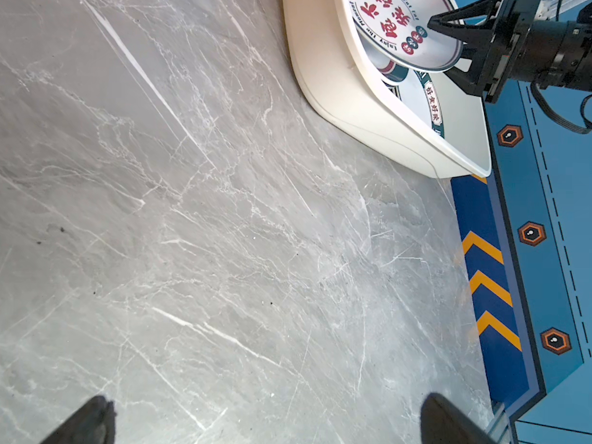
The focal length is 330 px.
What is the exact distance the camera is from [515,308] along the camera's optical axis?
28.14 inches

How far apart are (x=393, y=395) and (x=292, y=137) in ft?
1.02

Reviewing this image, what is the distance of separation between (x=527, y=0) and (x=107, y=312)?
0.47 m

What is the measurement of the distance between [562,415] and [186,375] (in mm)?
770

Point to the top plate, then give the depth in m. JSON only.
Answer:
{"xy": [393, 4], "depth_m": 0.445}

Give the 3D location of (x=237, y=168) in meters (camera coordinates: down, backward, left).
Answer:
(-0.044, -0.282, 0.053)

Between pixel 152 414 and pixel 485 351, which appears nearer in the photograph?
pixel 152 414

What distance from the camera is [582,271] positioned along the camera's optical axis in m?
0.66

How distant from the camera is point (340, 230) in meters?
0.38

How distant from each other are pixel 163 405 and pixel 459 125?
66.2 cm

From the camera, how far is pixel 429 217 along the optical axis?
0.60 meters

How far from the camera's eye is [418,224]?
55.9 centimetres

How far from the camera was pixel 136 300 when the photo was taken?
198 millimetres

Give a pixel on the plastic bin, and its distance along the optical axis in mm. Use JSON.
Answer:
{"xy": [318, 73], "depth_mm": 339}

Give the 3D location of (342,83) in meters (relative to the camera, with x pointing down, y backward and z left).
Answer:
(-0.127, -0.327, -0.044)

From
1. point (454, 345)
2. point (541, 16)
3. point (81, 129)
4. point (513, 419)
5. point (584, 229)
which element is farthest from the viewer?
point (513, 419)

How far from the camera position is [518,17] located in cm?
35.4

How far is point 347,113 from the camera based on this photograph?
364 mm

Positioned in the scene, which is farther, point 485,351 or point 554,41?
point 485,351
